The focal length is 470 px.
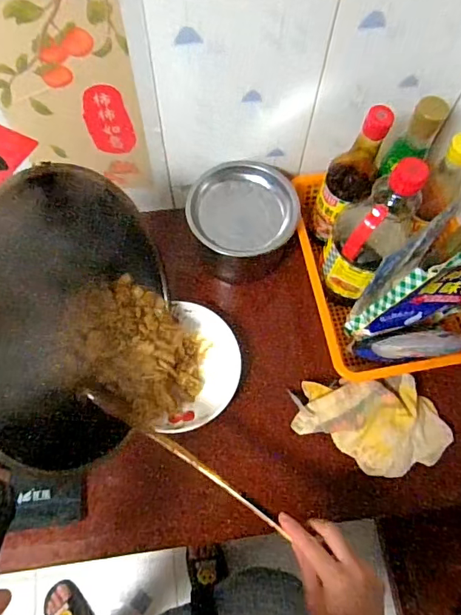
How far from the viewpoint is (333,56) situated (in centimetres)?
53.4

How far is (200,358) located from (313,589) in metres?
0.318

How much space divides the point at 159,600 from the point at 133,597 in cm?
7.0

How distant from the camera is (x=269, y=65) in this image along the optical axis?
1.765 ft

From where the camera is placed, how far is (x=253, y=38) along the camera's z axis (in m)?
0.504

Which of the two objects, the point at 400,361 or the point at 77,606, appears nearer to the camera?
the point at 400,361

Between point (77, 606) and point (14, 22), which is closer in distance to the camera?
point (14, 22)

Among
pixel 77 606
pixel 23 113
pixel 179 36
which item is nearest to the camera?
pixel 179 36

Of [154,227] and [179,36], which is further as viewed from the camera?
[154,227]

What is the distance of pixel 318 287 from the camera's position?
62.6 centimetres

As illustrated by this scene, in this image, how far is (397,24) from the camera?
1.690 ft

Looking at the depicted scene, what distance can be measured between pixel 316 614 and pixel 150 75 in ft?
1.891

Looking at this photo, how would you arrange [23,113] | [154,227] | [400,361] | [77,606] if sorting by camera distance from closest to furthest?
[23,113] < [400,361] < [154,227] < [77,606]

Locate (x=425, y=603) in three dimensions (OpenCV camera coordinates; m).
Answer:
(0.483, 0.734, 1.154)

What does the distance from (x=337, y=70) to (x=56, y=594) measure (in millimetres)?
1361

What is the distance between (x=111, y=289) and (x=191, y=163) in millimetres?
220

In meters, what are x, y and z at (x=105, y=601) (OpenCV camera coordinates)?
(-0.331, 0.778, 1.231)

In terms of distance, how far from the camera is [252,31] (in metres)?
0.496

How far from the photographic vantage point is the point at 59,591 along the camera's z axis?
122.1cm

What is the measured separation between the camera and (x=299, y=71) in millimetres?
551

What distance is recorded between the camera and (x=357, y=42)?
0.521 m

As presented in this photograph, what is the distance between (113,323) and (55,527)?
0.857 feet

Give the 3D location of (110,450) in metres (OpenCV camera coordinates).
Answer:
(-0.156, 0.186, 0.603)
